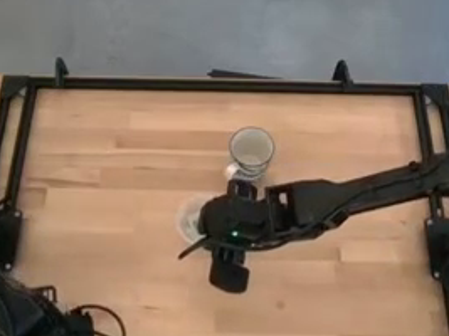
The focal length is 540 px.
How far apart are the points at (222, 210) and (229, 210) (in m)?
0.014
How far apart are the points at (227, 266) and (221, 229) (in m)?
0.113
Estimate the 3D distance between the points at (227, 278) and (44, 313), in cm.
27.8
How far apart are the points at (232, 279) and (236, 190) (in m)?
0.149
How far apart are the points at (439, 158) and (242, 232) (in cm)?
27.7
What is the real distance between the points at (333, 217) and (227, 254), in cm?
21.9
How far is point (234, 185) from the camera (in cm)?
90.4
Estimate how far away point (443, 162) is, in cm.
67.6
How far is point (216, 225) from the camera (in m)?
0.771
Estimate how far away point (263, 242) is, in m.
0.819
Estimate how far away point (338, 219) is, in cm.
73.7
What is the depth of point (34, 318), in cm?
73.1
